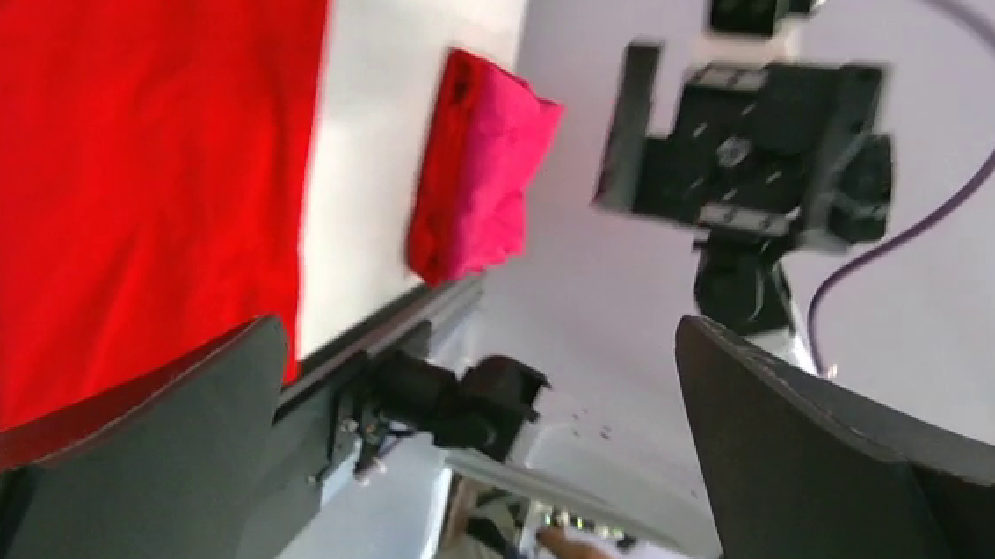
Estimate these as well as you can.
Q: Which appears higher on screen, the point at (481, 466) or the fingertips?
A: the fingertips
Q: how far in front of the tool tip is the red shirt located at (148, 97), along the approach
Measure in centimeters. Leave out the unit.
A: 14.9
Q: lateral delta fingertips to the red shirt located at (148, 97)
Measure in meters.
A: left by 0.140
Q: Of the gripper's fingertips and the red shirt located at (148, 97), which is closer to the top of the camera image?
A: the red shirt located at (148, 97)
